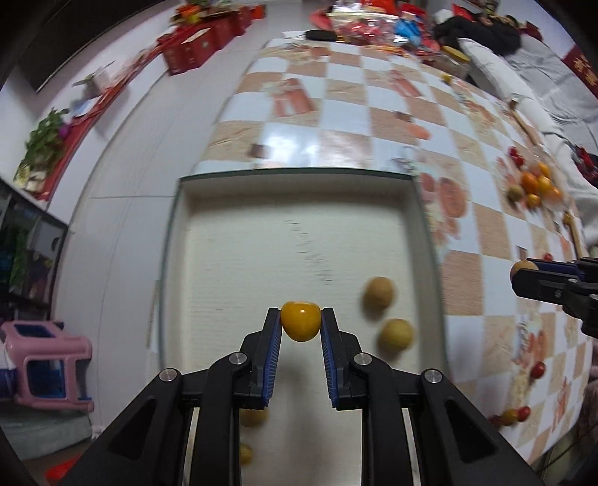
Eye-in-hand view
Prompt: Tell me if the tray near (422,239) is nearer to the camera than 39 cm.
Response: Yes

Prompt: Estimate the true distance between the point at (211,212) and the tray near (422,239). A rough figure will do. Tell me briefly.
Response: Best guess: 19 cm.

Prompt: Say how far the point at (141,417) is from the yellow tomato near (301,322). A rough figure will do. Tell me briefly.
Response: Just about 8 cm.

Prompt: Which object, the point at (351,111) or the point at (141,417), has more distance to the camera? Answer in a sentence.
Response: It's the point at (351,111).

Prompt: In this picture, how far from the camera is the point at (211,212)? A rough figure will do. Answer in a sentence.
Response: The depth is 20 cm.

Prompt: Find the depth of the yellow tomato near (301,322). A rough figure will do. Answer in a sentence.
Response: The yellow tomato near (301,322) sits about 11 cm away.

